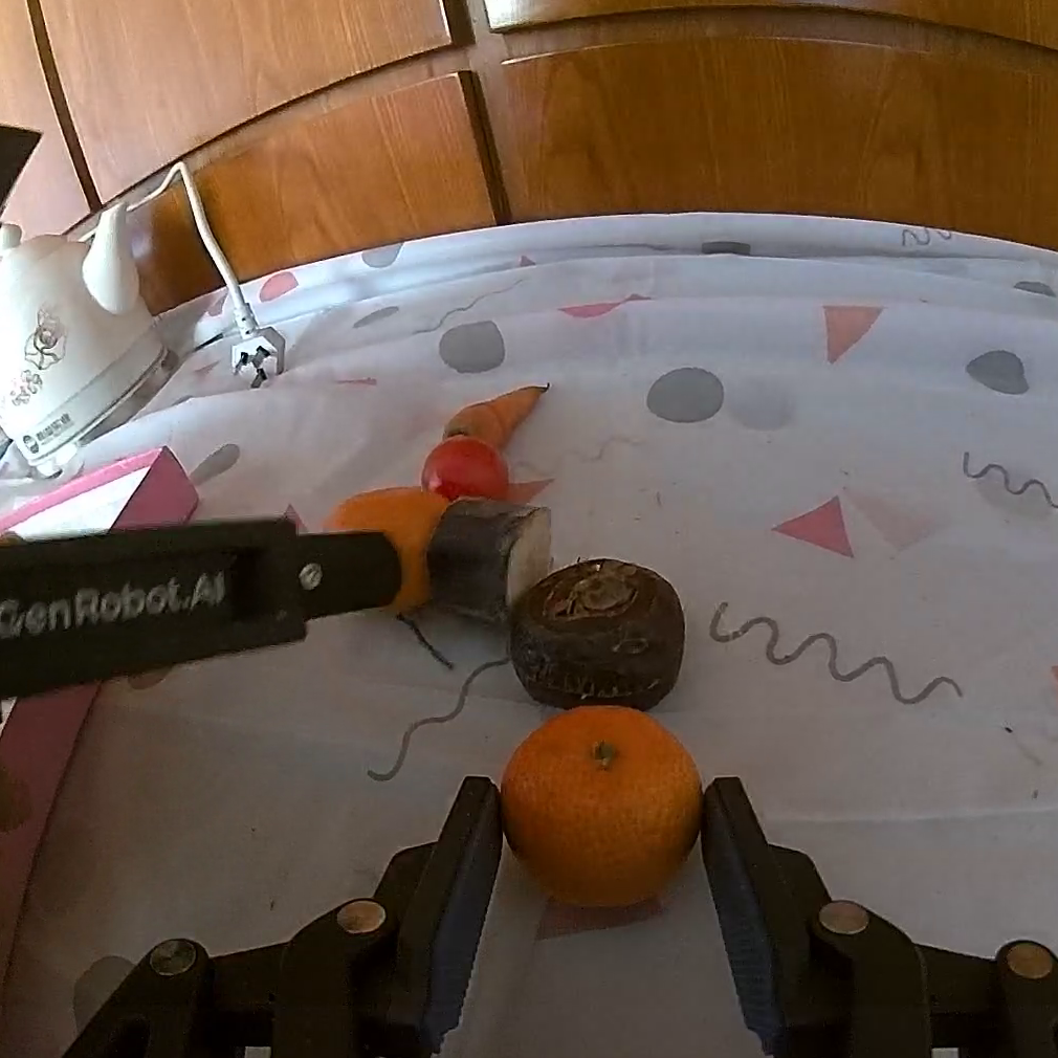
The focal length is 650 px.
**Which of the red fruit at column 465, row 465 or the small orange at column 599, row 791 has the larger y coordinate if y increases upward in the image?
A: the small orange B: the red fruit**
B: the red fruit

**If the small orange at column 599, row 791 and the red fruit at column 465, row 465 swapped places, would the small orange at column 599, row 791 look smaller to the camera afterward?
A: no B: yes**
B: yes

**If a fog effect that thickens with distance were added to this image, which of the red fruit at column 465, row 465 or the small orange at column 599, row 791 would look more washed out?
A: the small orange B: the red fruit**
B: the red fruit

